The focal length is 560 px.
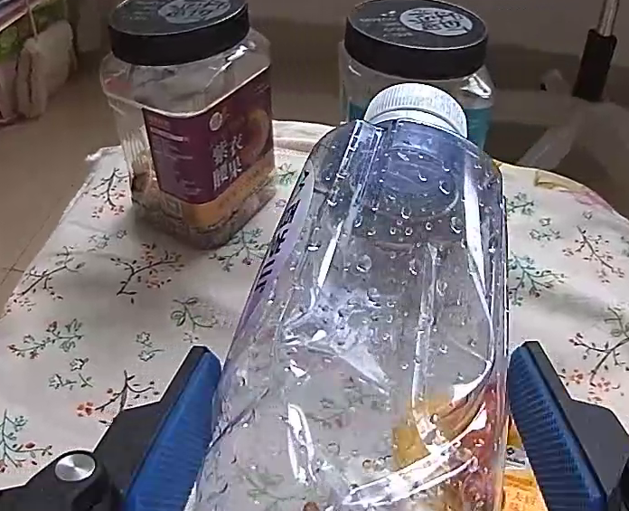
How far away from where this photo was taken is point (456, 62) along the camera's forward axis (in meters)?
0.308

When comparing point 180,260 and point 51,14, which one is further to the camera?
point 51,14

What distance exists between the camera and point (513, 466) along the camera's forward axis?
0.897 feet

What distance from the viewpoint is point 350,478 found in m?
0.091

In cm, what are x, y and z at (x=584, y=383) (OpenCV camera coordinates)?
(16.8, 8.4, 31.7)

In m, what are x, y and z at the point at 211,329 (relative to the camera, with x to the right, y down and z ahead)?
(-0.065, 0.047, 0.350)

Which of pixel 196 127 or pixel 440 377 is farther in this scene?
pixel 196 127

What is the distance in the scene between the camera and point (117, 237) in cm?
40.9

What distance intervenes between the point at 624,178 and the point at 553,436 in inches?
32.59

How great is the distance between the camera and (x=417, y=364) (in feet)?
0.351

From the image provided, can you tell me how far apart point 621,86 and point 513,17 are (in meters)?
0.314

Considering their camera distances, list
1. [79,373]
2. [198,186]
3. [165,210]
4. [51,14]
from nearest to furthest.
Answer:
[79,373]
[198,186]
[165,210]
[51,14]

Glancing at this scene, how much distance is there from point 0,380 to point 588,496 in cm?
34.2

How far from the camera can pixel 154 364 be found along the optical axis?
0.331 meters

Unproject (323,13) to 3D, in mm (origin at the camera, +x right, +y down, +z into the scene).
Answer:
(14, -541, 1169)

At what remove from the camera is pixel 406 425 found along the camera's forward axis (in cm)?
9.8

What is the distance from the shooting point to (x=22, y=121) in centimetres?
105.9

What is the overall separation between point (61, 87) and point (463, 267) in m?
1.254

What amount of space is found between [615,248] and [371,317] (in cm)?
37.4

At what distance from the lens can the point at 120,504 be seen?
0.075 metres

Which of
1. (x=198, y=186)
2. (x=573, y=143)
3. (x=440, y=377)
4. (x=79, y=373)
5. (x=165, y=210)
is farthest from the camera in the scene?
(x=573, y=143)

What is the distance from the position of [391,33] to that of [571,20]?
998 mm

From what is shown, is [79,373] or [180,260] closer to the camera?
[79,373]
